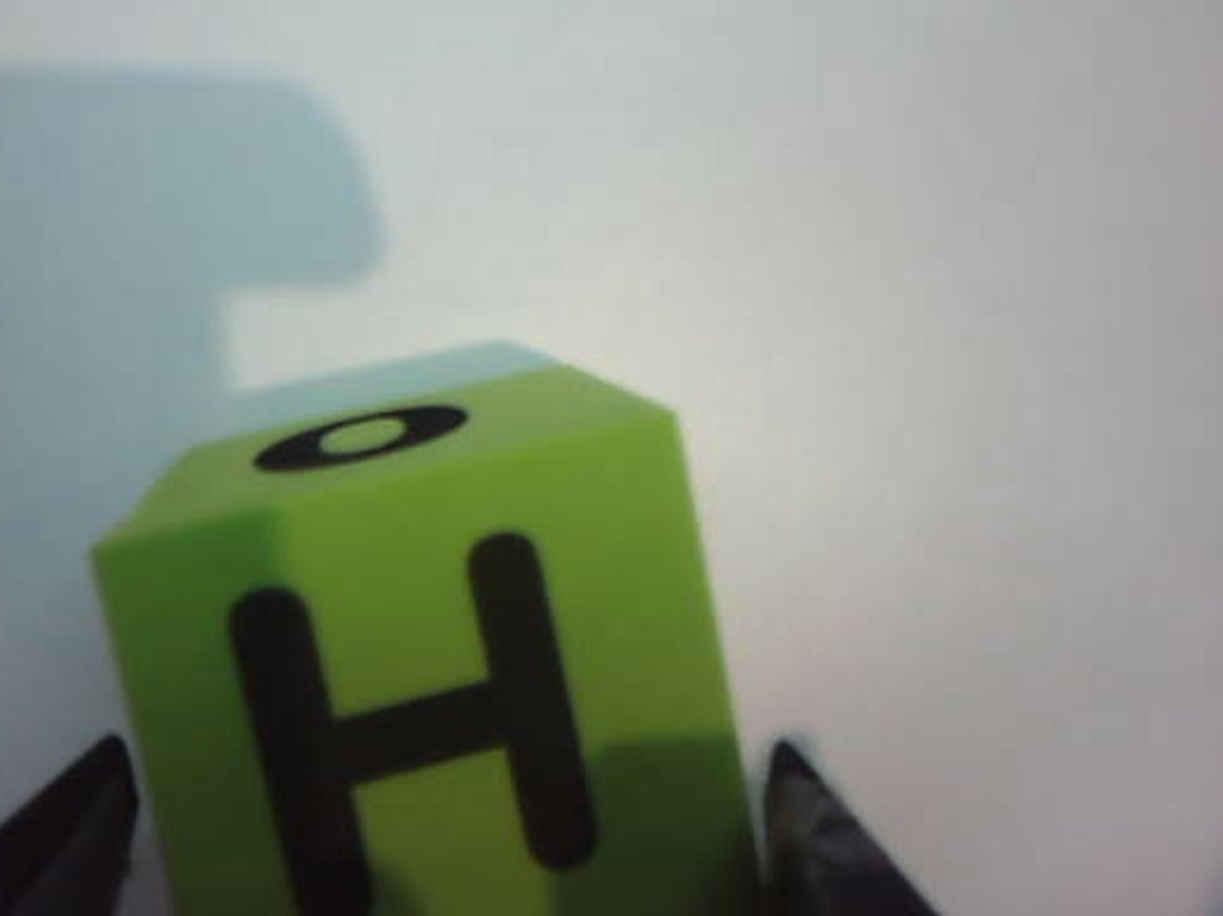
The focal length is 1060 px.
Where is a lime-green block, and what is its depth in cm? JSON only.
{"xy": [418, 633], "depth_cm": 8.9}
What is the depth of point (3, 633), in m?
0.14
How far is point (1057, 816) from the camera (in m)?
0.15
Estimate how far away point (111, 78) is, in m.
0.14
